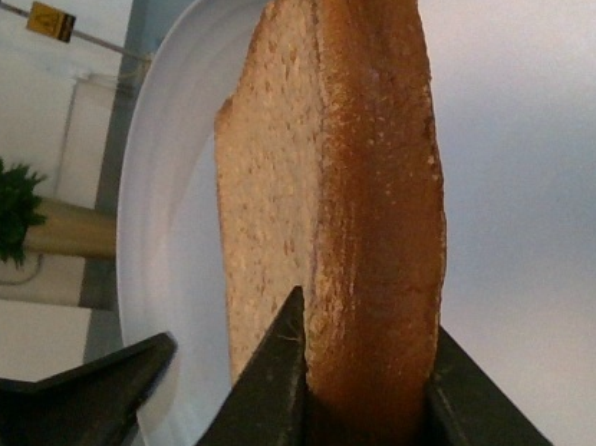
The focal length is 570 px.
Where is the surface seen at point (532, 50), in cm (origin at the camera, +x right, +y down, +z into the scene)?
(20.6, -15.1, 48.8)

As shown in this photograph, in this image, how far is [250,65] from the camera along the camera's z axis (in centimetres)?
15.5

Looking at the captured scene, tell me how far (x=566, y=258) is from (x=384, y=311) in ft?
1.324

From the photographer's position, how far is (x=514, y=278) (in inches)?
18.15

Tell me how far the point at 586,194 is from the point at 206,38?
0.323 metres

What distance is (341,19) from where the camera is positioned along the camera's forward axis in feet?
0.274

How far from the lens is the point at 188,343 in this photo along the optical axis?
28.2 centimetres

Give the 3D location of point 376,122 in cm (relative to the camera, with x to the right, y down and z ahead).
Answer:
(1.1, -1.4, 7.7)

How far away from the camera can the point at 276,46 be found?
0.127 meters

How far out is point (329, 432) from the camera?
78 mm

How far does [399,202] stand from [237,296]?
0.117 m

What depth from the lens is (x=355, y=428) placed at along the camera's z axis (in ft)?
0.254

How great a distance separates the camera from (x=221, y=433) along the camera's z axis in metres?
0.068

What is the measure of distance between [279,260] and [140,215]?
0.175 meters

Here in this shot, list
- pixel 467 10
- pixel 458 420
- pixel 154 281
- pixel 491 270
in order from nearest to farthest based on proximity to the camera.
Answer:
pixel 458 420
pixel 154 281
pixel 491 270
pixel 467 10

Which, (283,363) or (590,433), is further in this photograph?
(590,433)

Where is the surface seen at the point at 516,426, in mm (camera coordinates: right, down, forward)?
(26, 24, 70)

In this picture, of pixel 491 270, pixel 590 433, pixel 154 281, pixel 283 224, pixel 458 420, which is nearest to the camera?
pixel 458 420

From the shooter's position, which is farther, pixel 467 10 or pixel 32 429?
pixel 467 10

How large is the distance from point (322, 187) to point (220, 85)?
192 mm

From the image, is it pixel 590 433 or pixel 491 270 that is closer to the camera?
pixel 590 433

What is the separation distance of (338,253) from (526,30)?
19.61 inches

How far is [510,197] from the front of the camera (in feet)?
1.570
